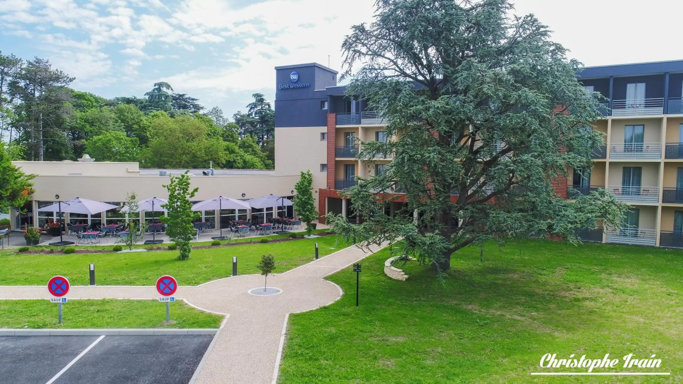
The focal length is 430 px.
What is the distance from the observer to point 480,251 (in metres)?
21.3

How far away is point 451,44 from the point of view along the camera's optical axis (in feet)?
49.8

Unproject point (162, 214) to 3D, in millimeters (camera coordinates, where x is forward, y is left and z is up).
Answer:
(28859, 11919, -1481)

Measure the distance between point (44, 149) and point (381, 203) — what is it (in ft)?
163

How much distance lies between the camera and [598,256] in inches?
837

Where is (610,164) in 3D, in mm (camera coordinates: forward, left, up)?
(25984, -16177, 1635)

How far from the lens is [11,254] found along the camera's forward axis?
21469 millimetres

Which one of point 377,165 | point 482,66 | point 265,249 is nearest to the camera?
point 482,66

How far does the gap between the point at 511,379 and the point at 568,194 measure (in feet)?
66.1

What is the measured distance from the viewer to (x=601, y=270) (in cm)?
1834

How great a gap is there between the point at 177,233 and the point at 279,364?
12753 millimetres

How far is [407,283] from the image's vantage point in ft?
53.0

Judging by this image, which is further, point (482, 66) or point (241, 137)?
point (241, 137)

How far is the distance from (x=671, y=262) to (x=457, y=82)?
567 inches

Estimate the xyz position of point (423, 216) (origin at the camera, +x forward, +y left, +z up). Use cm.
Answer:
(1530, -290, -87)

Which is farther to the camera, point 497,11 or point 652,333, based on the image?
point 497,11

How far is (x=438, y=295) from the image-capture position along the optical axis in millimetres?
14727

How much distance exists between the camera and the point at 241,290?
49.2 feet

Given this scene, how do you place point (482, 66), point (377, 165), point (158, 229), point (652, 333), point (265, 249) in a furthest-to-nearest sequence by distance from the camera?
point (377, 165) > point (158, 229) > point (265, 249) > point (482, 66) > point (652, 333)

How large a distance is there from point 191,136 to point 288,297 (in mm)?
36312

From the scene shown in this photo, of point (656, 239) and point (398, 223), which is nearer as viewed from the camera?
point (398, 223)

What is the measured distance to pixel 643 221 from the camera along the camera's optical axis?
25.4 metres

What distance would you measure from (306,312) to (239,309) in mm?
2022
